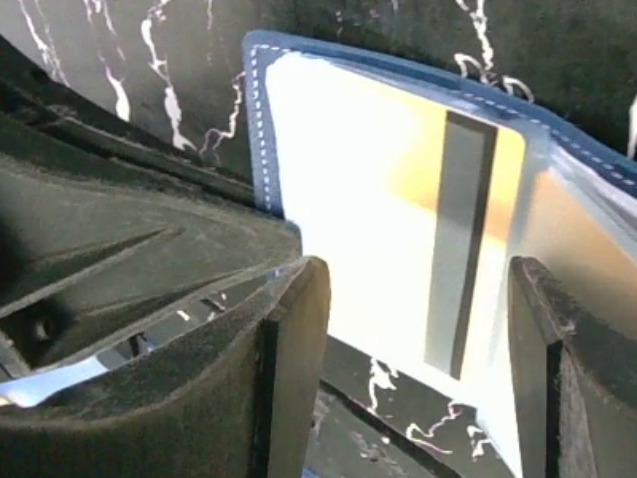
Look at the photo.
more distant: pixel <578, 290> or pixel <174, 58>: pixel <174, 58>
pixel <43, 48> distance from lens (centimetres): 29.9
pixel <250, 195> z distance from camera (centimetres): 20.8
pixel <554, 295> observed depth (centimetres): 11.0
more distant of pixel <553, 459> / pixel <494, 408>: pixel <494, 408>
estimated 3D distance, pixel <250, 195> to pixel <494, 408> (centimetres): 9.3
